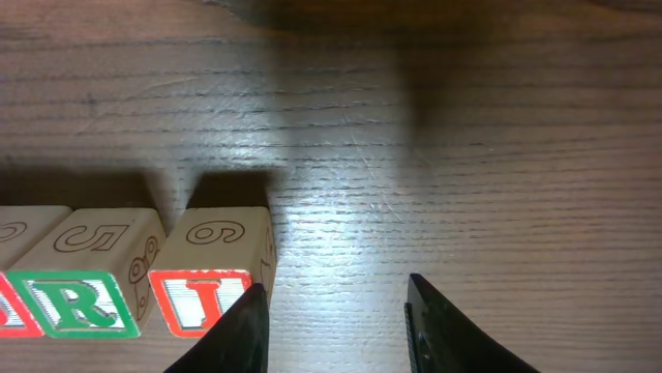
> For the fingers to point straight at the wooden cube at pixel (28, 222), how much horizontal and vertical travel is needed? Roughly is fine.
4 inches to the left / 1 inch up
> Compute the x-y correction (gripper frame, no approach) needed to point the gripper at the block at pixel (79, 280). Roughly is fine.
3 inches to the left / 0 inches up
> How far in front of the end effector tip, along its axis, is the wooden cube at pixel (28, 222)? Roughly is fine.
1 inch
